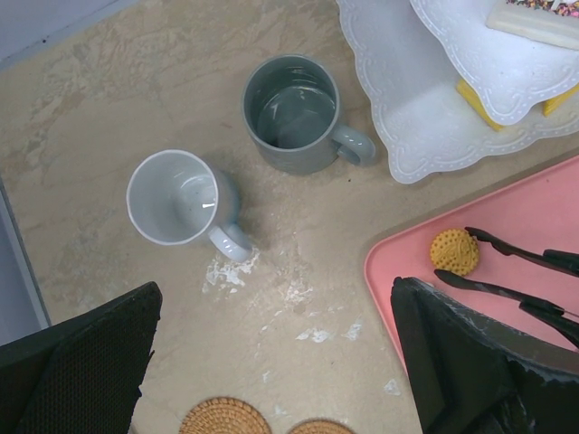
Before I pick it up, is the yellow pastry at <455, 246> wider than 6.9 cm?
no
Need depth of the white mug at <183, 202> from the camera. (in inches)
17.1 in
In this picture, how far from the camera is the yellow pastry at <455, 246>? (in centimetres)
39.0 cm
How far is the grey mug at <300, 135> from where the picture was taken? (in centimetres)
42.3 cm
